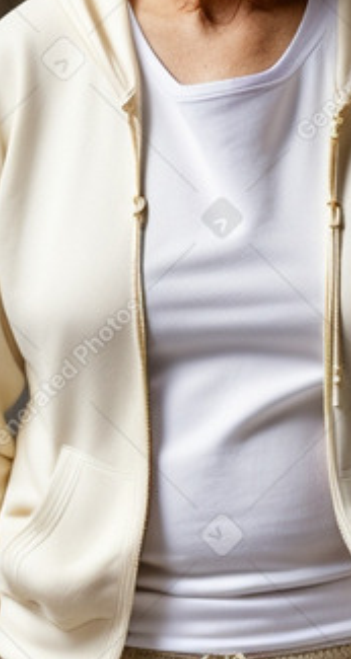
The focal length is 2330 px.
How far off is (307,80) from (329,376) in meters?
0.27

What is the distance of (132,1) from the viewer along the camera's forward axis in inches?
82.3

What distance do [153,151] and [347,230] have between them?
0.18 meters

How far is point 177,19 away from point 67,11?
0.10 meters

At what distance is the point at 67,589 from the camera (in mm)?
1977

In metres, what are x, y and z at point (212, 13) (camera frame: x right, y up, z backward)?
(0.03, 0.28, -2.05)

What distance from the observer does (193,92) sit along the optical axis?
201cm

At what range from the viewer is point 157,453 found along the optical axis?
1.97 meters

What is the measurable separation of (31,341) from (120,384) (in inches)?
3.6

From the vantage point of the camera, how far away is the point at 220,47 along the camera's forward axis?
6.66ft

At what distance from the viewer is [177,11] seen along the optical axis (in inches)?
81.5

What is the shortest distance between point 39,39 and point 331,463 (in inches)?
17.8

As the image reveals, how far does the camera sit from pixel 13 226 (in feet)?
6.57

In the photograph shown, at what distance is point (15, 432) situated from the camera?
7.26 ft

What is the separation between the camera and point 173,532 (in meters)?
1.97

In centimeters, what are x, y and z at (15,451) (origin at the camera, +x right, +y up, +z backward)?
(-14, -11, -210)

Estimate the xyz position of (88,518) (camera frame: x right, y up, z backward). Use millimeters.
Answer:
(-74, -161, -1995)

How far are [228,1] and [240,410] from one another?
38 cm
